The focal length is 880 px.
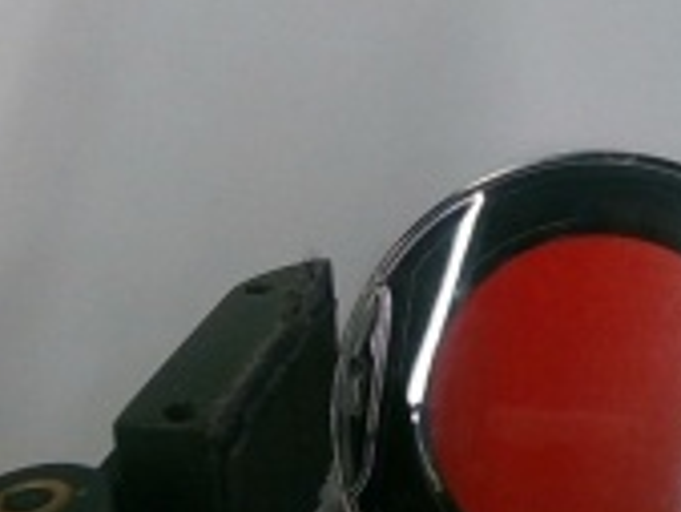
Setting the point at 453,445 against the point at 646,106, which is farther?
the point at 646,106

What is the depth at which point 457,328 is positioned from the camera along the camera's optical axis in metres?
0.087

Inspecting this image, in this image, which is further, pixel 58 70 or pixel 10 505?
pixel 58 70

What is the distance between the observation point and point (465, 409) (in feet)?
0.276

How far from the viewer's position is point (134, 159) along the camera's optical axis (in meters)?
0.128

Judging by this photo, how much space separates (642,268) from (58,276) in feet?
0.255

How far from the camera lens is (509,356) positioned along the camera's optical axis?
84 mm

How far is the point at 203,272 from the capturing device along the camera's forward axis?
121mm

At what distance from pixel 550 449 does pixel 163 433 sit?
0.035m

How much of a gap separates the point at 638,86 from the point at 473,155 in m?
0.025

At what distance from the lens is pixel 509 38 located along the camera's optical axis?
0.123 meters

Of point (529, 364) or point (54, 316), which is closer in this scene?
point (529, 364)

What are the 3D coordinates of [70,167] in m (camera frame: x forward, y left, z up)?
(0.130, 0.036, 0.012)

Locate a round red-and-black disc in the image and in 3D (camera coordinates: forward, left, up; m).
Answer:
(602, 421), at (0.080, -0.025, -0.016)

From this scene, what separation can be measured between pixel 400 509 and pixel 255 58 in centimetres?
7.2

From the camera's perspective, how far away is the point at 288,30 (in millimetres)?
130

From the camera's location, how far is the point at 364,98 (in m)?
0.125

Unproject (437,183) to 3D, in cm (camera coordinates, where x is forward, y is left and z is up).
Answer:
(11.9, -1.3, 1.0)
